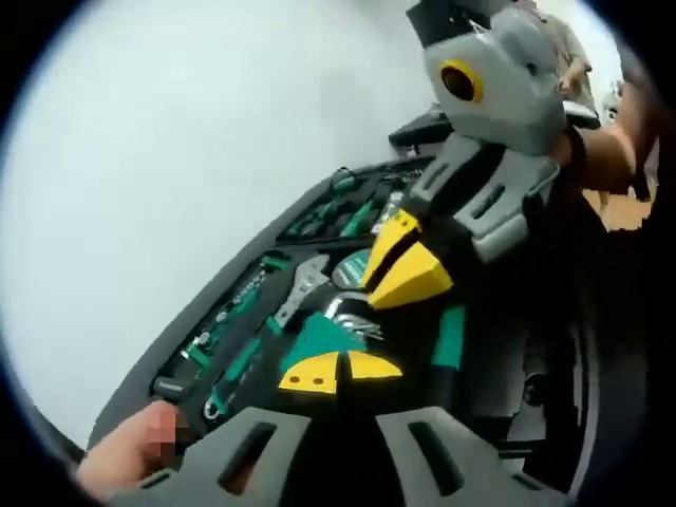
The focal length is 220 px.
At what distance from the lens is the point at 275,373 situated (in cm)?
13.9

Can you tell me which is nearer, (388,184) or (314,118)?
(388,184)

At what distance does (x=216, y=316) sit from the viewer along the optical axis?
233 mm

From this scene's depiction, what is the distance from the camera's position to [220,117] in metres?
0.440

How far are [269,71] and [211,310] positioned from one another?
73.8 cm

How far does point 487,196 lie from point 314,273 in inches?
6.90

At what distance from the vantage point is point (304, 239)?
0.322 metres

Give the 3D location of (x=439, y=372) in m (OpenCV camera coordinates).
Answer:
(0.052, 0.063, 0.098)

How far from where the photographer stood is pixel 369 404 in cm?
6.4

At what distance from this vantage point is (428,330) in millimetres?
124

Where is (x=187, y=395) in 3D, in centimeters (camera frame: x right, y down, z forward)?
(-14.2, 13.1, 13.7)

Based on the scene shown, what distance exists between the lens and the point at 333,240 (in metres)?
0.268

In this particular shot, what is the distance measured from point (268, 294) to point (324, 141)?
70.5 cm

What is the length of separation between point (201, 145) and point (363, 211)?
433 mm

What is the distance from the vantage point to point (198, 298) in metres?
0.382

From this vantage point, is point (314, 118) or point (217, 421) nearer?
point (217, 421)

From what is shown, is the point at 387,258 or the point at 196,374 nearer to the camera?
the point at 387,258
